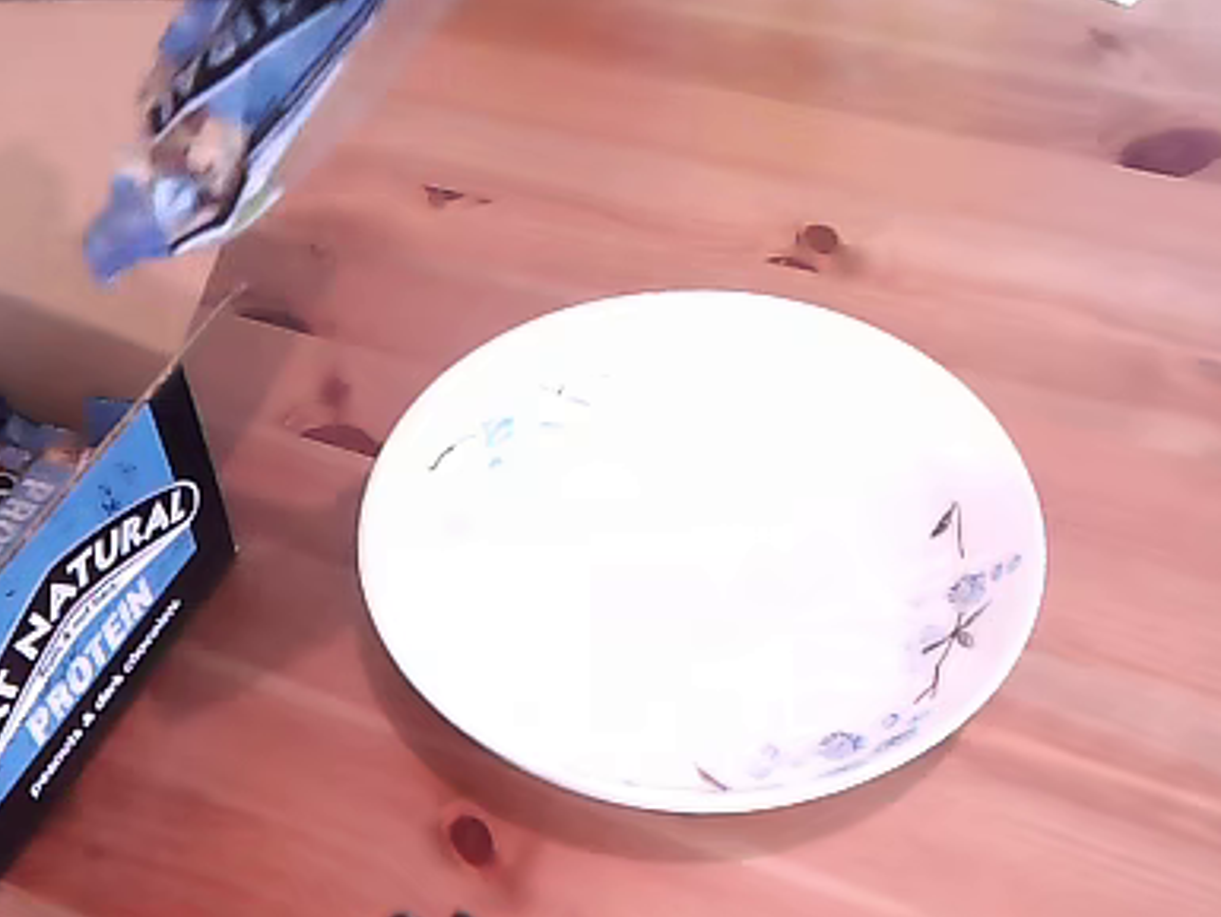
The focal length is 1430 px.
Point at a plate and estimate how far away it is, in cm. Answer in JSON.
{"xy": [699, 547], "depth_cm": 45.5}
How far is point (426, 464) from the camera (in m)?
0.455
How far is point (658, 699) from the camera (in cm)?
42.3
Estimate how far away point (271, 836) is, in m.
0.418
